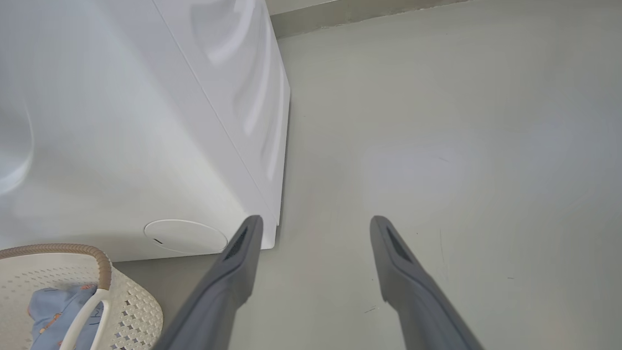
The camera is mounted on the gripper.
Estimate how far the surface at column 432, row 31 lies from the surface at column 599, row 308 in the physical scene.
The 3D distance between the surface at column 599, row 308 and the surface at column 432, row 31 comes to 65 cm.
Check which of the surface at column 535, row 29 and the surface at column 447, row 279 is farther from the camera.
When the surface at column 535, row 29 and the surface at column 447, row 279 are compared by camera distance, the farther is the surface at column 535, row 29.
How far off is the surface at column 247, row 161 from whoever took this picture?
The surface at column 247, row 161 has a depth from the camera of 33 cm.
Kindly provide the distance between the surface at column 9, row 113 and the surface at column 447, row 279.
The surface at column 9, row 113 and the surface at column 447, row 279 sit about 47 cm from each other.
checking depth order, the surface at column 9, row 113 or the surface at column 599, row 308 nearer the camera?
Comparing the surface at column 9, row 113 and the surface at column 599, row 308, the smaller distance from the camera belongs to the surface at column 9, row 113.
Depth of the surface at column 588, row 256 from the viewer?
Measured from the camera, the surface at column 588, row 256 is 31 cm away.
